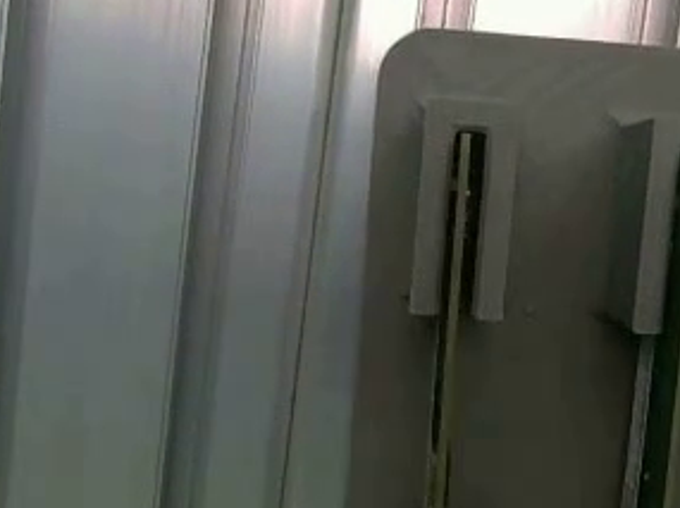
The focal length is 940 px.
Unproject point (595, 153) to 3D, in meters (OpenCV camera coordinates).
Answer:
(0.046, -0.018, 0.168)

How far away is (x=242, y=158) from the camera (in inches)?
7.26

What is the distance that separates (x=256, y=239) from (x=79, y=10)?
0.184 ft

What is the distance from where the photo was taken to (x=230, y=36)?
18.4cm

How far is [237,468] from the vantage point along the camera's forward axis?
0.19 m

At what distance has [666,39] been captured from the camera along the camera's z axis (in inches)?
6.90

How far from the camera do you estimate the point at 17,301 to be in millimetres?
190

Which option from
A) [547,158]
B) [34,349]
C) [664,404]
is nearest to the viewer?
[664,404]

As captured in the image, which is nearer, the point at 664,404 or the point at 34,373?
the point at 664,404

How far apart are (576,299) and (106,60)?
0.331 ft

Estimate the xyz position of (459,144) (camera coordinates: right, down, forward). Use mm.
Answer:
(19, -17, 148)

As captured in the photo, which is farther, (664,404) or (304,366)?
(304,366)

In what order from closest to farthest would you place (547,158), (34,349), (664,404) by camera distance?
1. (664,404)
2. (547,158)
3. (34,349)

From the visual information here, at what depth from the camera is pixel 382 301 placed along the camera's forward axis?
17.5 centimetres

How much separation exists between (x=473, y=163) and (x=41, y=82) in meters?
0.09

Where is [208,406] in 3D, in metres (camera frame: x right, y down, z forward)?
(-0.026, 0.030, 0.188)

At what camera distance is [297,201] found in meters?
0.18

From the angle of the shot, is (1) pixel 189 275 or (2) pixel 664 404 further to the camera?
(1) pixel 189 275

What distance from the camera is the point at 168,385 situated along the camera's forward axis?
0.19 meters

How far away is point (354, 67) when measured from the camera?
7.10 inches

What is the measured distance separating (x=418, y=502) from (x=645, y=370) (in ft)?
0.16

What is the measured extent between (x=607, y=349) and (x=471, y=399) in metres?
0.03
